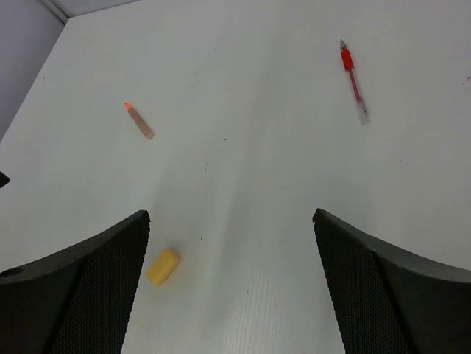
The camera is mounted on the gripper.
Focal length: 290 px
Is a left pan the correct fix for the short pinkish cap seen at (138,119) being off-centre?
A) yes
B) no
A
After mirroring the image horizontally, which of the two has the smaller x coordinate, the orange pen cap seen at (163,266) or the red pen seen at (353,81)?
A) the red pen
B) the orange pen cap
A
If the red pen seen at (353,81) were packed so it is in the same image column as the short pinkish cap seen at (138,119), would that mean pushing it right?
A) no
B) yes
A
